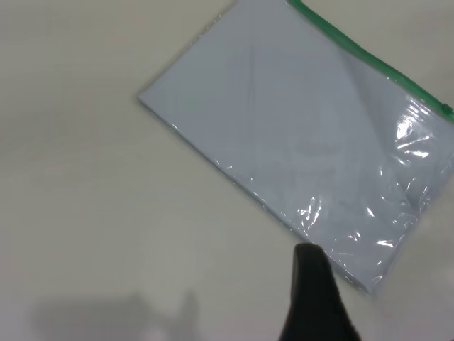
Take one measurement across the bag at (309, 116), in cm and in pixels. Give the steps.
Real span ≈ 30.6 cm
Opposite edges: (207, 28), (421, 213)
Apparent span = sqrt((421 - 207)^2 + (213 - 28)^2) = 283 px
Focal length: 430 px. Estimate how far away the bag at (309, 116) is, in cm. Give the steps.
Distance from the camera = focal length * real span / apparent span = 430 * 30.6 / 283 = 46.5 cm
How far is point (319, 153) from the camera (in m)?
0.473
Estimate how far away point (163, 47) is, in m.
0.474
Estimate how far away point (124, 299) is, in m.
0.394
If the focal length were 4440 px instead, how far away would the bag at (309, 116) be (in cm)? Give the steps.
Distance from the camera = focal length * real span / apparent span = 4440 * 30.6 / 283 = 480.1 cm
